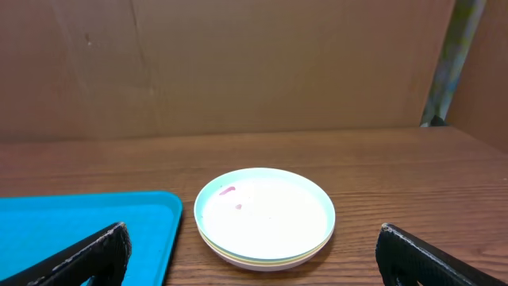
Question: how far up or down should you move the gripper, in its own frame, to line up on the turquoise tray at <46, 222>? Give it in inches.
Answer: It's 7.2 inches down in the gripper's frame.

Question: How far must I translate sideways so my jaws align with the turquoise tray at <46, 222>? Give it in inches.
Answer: Close to 11.5 inches to the left.

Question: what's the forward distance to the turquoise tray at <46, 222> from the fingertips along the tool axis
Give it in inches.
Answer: 8.2 inches.

